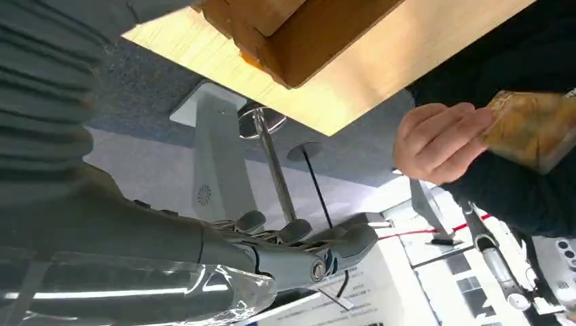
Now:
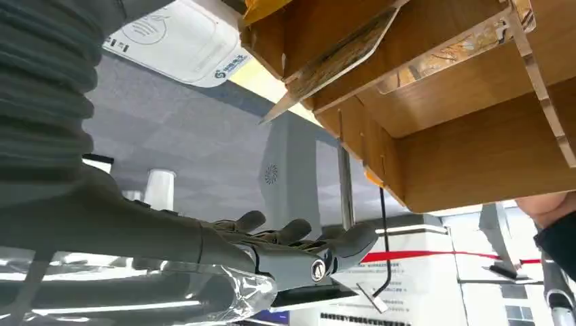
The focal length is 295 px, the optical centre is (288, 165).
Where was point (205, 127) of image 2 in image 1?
[126, 170]
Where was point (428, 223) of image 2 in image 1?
[373, 220]
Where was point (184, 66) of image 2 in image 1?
out of view
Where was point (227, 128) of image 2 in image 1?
[151, 166]
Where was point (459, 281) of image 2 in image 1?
[412, 267]
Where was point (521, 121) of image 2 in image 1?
out of view
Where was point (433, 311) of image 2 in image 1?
[398, 302]
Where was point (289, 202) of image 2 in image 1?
[228, 216]
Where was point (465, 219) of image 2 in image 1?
[401, 209]
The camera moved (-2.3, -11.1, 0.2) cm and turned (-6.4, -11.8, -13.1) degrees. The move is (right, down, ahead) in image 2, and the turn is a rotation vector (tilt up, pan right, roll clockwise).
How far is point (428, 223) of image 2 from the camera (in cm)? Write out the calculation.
Same point in image 1: (373, 220)
Lens distortion: small
Without the rotation = (373, 220) rotated by (6.4, 11.8, 13.1) degrees = (429, 216)
Parallax in y = 216 − 223 = -7 px, too small to triangulate
Estimated depth ≈ 481.1 cm
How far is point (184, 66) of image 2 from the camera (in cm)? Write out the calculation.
Same point in image 1: out of view, so can't triangulate
Estimated depth ≈ 22.6 cm
